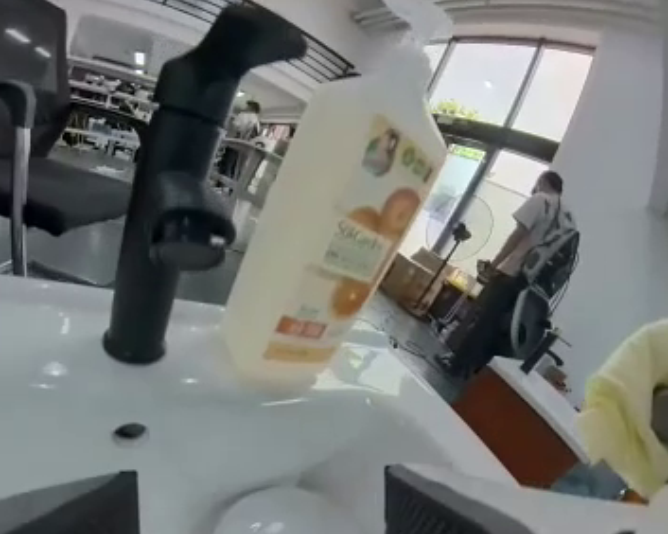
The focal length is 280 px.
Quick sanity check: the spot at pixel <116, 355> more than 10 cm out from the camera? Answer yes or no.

Yes.

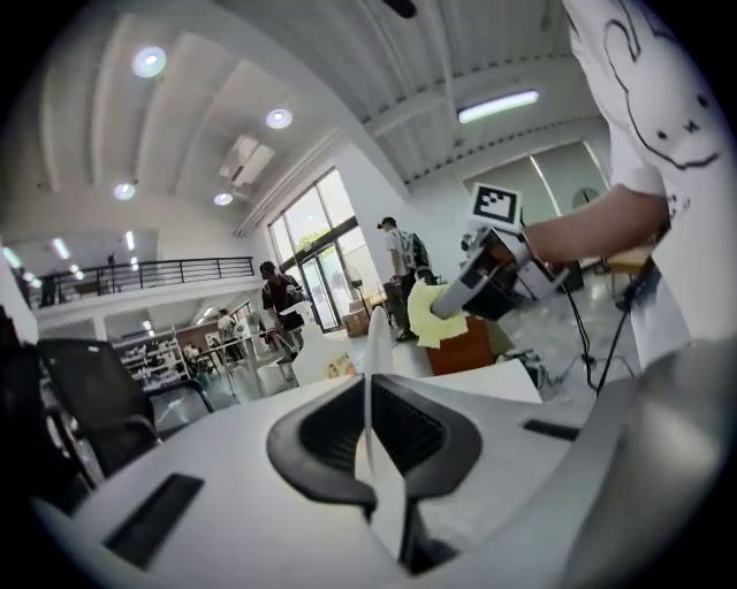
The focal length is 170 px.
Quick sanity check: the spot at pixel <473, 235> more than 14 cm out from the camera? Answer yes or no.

Yes.

